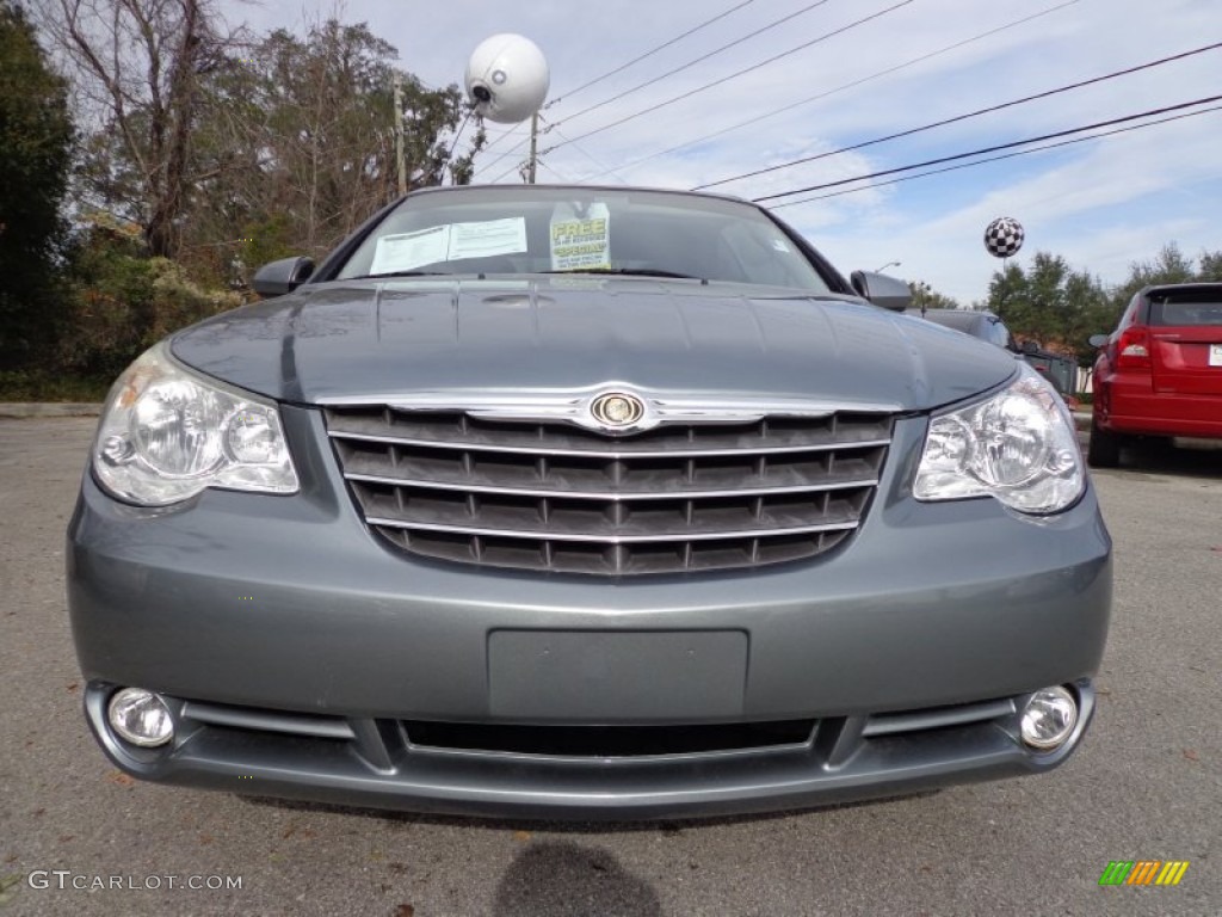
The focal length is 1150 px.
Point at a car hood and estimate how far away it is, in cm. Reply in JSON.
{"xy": [587, 344], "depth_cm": 203.2}
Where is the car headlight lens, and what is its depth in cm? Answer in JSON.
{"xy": [186, 436], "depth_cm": 199.0}
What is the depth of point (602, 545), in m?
1.85
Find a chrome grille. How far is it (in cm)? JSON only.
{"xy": [610, 488], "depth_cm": 188.0}
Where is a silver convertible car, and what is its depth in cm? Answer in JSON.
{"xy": [580, 530], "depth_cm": 185.7}
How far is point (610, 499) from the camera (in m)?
1.87
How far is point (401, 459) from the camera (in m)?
1.92
